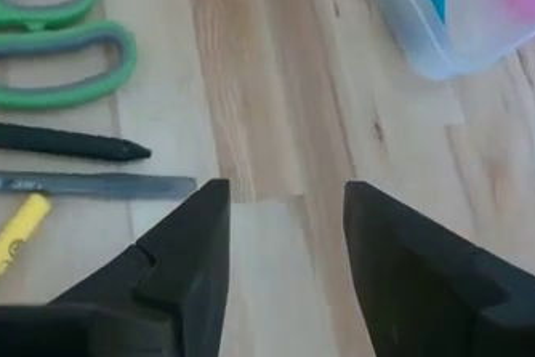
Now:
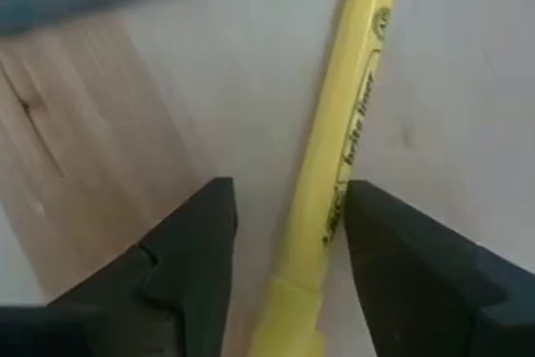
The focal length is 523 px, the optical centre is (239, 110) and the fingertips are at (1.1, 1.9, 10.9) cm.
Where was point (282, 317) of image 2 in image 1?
out of view
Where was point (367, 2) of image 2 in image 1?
[12, 234]
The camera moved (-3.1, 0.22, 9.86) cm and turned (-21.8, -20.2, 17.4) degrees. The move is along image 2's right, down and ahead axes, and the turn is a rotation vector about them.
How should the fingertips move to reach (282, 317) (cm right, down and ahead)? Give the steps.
In image 1: out of view, so can't triangulate
Estimated depth ≈ 9.5 cm
Right of the camera = (x - centre x) × depth / focal length = (282 - 239) × 9.5 / 523 = 0.8 cm
Down from the camera = (y - centre y) × depth / focal length = (317 - 110) × 9.5 / 523 = 3.8 cm
From the fingertips = (right, down, depth) - fingertips = (0.8, 3.8, 9.5) - (1.1, 1.9, 10.9) = (-0.3, 1.9, -1.4) cm
Between the fingers? maybe
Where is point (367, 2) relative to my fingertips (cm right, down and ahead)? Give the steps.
In image 1: (12, 234)
Lens distortion: small
With the camera's turn undone = (12, 234) rotated by (21.8, 20.2, -17.4) degrees = (225, 61)
Parallax in x = 225 - 367 = -142 px
Pixels from centre = 225 - 239 = -14 px
Depth = (focal length × move right - pixels from centre × move ahead) / parallax = (523 × (-3.1) - (-14) × 9.86) / (-142) = (-1621.3 - (-138.04)) / (-142) = -1483.26 / (-142) = 10.4 cm
Right of the camera = (x - centre x) × depth / focal length = (367 - 239) × 10.4 / 523 = 2.5 cm
Down from the camera = (y - centre y) × depth / focal length = (2 - 110) × 10.4 / 523 = -2.1 cm
From the fingertips = (right, down, depth) - fingertips = (2.5, -2.1, 10.4) - (1.1, 1.9, 10.9) = (1.4, -4.0, -0.5) cm
Between the fingers? no
